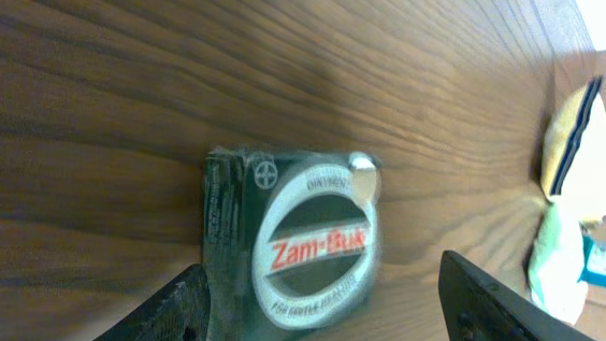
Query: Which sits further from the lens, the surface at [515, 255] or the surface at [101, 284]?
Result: The surface at [515, 255] lies farther out.
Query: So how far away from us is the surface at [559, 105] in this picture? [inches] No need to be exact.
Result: The camera is 16 in from the surface at [559, 105].
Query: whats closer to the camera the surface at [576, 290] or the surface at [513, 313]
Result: The closer one is the surface at [513, 313].
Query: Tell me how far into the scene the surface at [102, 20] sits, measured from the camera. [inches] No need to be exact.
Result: I'd say 4 in.
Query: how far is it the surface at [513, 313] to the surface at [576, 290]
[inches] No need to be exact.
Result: Best guess: 19 in.
